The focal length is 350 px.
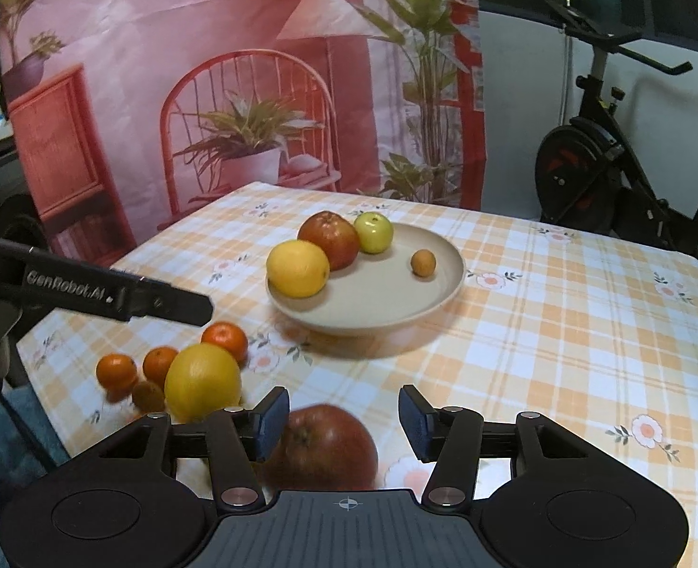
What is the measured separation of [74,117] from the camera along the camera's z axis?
1.680 feet

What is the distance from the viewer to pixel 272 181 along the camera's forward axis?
31.72 inches

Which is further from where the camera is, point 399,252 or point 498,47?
point 498,47

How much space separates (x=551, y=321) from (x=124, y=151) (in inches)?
32.04

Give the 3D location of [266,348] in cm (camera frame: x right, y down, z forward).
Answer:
(-7.2, 5.6, 29.9)

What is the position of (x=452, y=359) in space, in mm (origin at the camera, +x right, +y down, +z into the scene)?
(81, 58, 264)

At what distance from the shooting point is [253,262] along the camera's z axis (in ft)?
1.43

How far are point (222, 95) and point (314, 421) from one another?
0.74 m

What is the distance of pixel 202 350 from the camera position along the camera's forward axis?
0.23 meters

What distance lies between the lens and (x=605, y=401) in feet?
0.66

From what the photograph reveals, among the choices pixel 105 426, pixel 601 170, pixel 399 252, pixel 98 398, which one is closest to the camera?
pixel 105 426

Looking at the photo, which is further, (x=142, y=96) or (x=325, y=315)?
(x=142, y=96)

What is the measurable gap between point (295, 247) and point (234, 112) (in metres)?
0.54

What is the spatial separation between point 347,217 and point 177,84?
496 mm

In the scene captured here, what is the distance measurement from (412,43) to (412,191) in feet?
1.41

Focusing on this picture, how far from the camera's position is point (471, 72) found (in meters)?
0.86

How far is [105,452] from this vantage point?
0.198 feet

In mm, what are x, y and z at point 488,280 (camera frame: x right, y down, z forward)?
(146, -5, 348)

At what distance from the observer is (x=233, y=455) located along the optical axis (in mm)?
69

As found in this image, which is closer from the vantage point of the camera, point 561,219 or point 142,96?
point 142,96

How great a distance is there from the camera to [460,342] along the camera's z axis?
279mm

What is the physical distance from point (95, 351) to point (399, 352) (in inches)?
12.98

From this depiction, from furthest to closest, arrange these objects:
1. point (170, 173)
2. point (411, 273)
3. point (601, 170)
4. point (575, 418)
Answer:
point (601, 170), point (170, 173), point (411, 273), point (575, 418)
